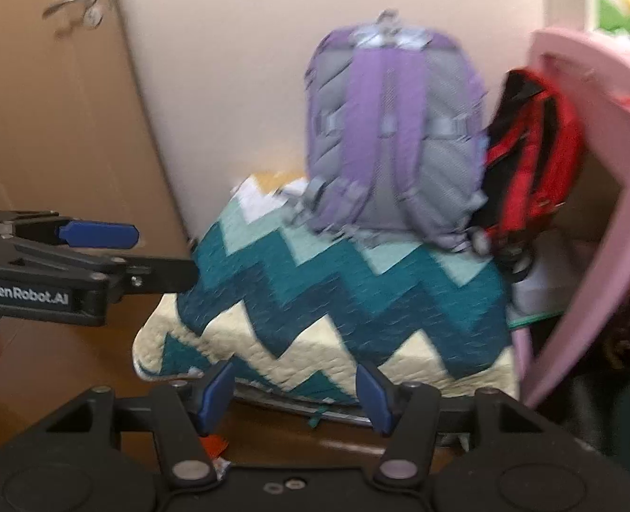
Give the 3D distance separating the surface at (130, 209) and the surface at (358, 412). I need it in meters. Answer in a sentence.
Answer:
The actual distance between the surface at (130, 209) and the surface at (358, 412) is close to 0.866 m.
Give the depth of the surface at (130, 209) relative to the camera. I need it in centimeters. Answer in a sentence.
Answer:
Looking through the camera, the surface at (130, 209) is about 97.5 cm away.
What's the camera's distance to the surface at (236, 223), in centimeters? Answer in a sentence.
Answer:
The distance between the lens and the surface at (236, 223) is 76.0 cm.
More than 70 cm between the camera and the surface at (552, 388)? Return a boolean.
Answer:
false
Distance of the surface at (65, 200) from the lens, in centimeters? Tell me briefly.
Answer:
The surface at (65, 200) sits 94.9 cm from the camera.
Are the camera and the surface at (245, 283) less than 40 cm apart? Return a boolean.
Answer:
false
